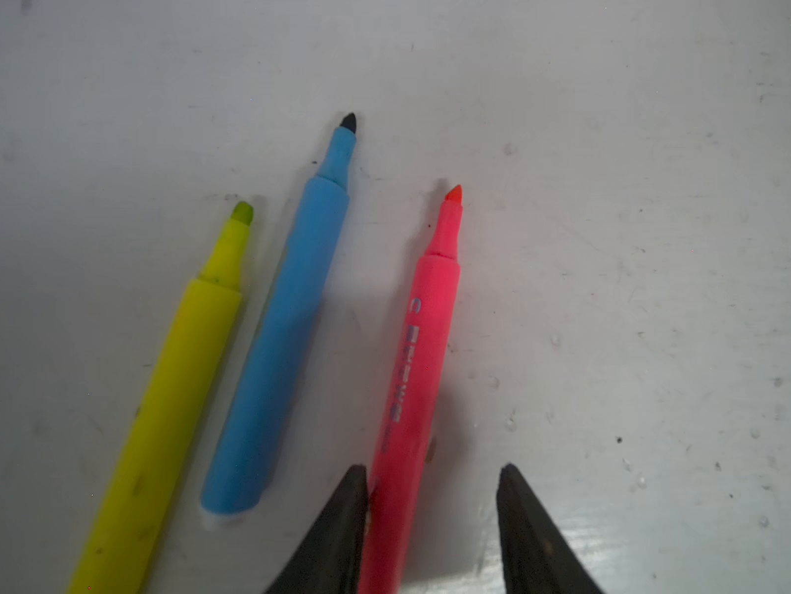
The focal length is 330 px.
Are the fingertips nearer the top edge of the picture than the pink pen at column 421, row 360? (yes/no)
No.

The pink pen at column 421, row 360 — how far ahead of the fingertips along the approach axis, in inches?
About 0.9 inches along the axis.

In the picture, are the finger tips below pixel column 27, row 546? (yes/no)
No.

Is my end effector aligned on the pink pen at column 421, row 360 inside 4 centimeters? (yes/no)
yes

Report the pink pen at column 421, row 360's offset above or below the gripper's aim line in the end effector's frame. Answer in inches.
Go 0.9 inches up.

